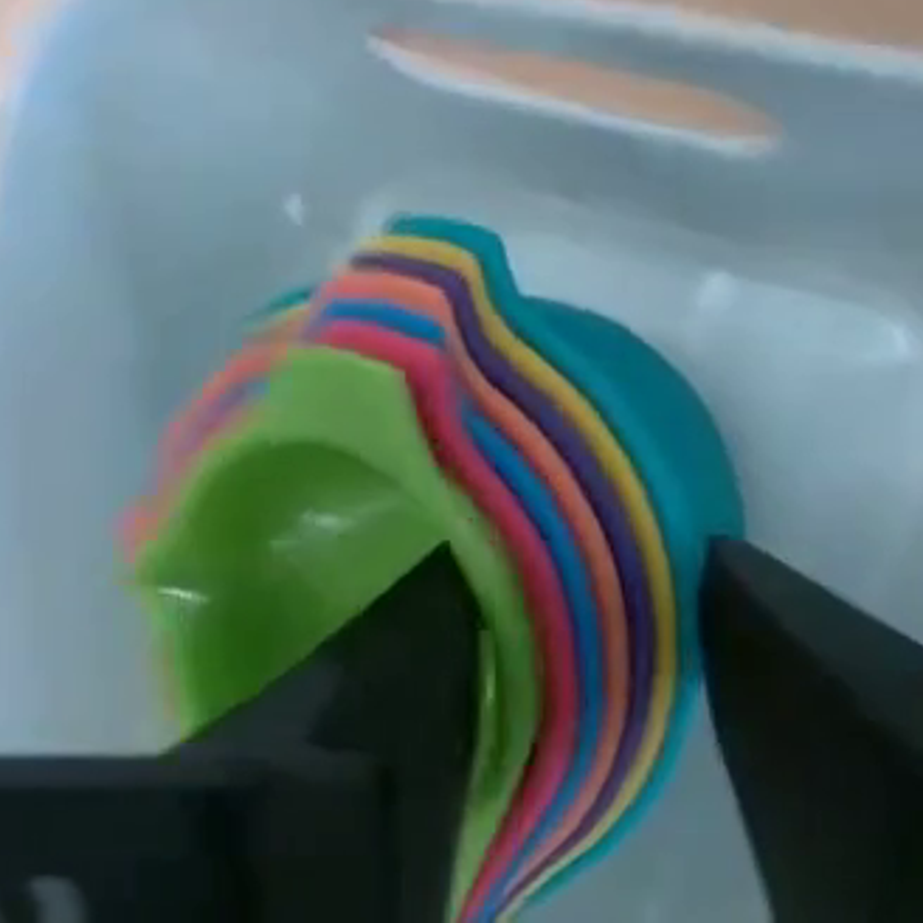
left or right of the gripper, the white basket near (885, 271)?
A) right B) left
A) right
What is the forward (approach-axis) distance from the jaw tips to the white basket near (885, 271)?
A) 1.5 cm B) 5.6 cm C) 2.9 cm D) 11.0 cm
B) 5.6 cm
